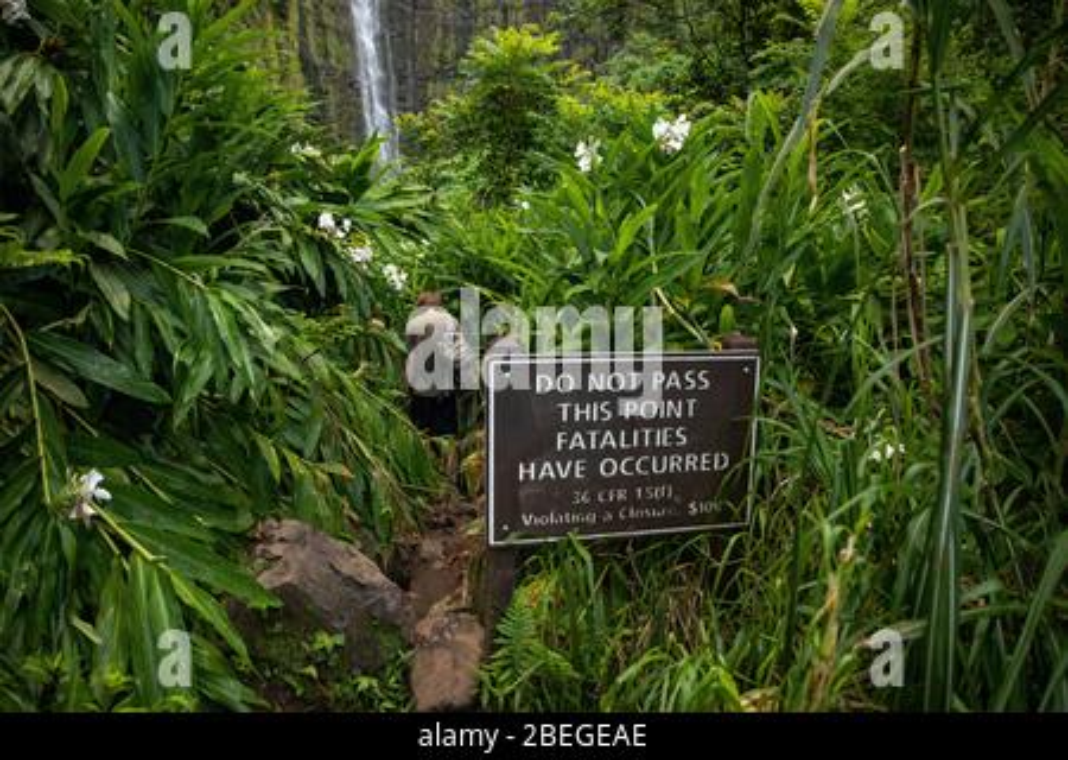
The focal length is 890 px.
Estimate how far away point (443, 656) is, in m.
2.10
